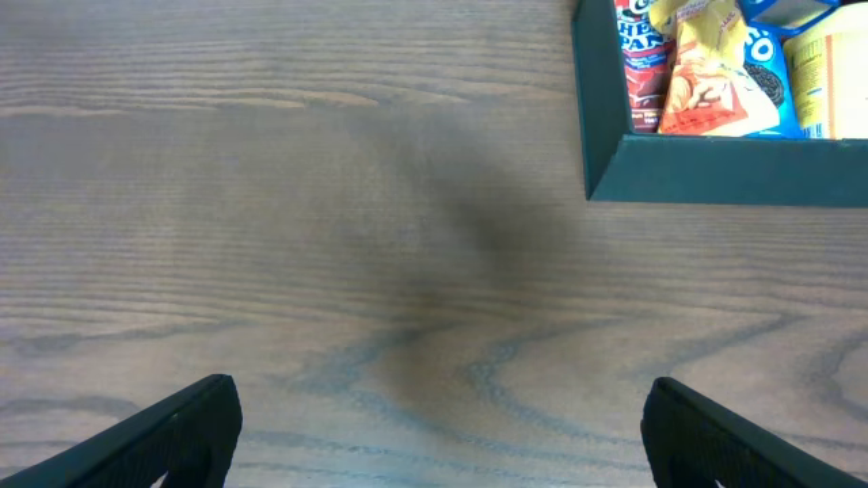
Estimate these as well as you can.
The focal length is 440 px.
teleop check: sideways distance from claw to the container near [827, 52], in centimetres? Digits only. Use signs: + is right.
23.8

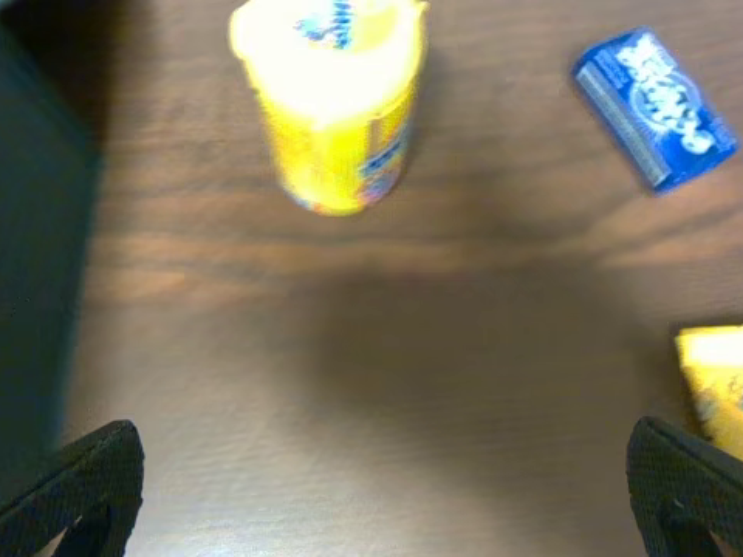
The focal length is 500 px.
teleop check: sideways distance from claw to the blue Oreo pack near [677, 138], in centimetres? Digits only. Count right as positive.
13.5

